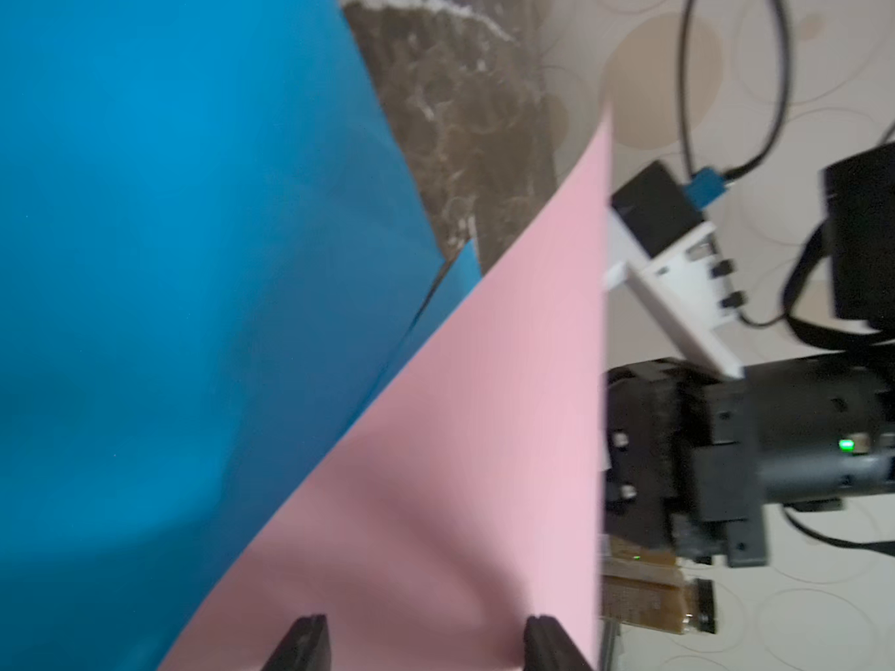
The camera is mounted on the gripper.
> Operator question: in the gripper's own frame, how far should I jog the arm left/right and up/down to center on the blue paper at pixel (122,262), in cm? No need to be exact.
left by 6 cm and up by 7 cm
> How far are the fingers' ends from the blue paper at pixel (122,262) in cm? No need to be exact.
9 cm
